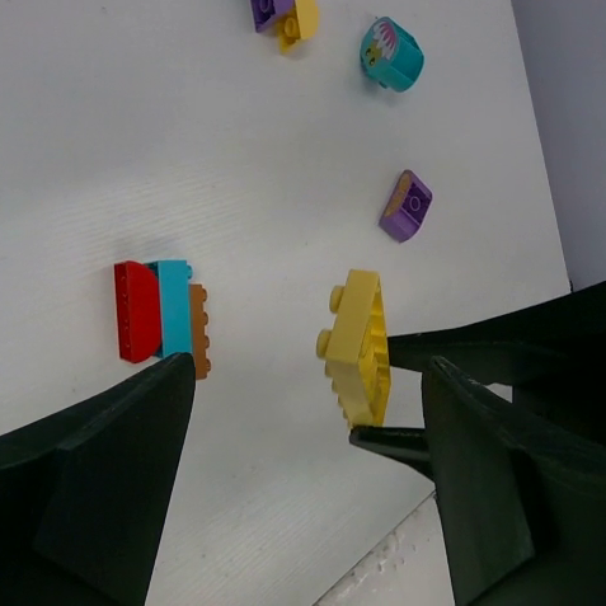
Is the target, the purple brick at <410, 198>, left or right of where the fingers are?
Right.

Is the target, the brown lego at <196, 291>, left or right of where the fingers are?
Left.

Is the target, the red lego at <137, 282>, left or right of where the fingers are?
Left.

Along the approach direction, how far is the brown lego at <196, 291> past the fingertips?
13.3 centimeters.

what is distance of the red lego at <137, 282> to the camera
30.2 centimeters.

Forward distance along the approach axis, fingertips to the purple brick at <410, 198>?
28.5 centimeters.

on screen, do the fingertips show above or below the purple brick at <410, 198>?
Below.

